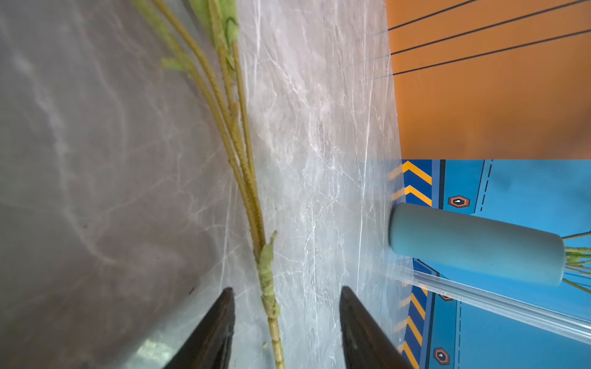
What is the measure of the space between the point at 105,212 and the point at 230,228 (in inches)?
2.09

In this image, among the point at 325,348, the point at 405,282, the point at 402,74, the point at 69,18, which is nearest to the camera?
the point at 69,18

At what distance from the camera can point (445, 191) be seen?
0.52 metres

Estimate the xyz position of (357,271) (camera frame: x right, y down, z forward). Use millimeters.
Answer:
(92, 113, 276)

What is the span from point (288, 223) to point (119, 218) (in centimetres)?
9.9

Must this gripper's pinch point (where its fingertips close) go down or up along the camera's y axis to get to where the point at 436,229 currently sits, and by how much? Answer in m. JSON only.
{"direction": "down", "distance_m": 0.028}

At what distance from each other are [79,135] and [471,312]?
3.536 feet

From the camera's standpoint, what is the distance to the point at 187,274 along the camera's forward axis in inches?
3.72

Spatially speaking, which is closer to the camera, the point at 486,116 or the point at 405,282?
the point at 486,116

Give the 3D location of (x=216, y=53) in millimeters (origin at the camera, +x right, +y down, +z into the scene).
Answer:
(-34, -56, 98)

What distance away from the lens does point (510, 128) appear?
0.37m

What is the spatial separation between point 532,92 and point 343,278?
0.40m

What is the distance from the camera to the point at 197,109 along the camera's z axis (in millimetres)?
93

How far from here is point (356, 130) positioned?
243mm

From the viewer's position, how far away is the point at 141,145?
7.7 cm

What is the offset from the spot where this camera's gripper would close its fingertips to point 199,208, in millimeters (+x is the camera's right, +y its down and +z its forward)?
(-41, -39, 3)

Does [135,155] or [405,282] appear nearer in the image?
[135,155]

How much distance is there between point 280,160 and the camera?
13.9cm

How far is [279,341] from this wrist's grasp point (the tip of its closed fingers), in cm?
5.5

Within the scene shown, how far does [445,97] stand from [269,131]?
0.41 metres

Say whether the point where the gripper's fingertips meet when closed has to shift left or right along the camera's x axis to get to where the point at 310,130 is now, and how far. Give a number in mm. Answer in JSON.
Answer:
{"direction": "right", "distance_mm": 19}

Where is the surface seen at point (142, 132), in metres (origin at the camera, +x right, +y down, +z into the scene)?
(-0.054, -0.017, 0.077)

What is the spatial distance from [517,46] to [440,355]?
33.50 inches

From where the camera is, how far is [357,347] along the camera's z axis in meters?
0.07

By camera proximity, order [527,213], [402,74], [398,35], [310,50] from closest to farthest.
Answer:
[310,50], [398,35], [402,74], [527,213]

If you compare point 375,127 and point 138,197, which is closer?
point 138,197

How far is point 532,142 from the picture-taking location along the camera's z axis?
1.202 feet
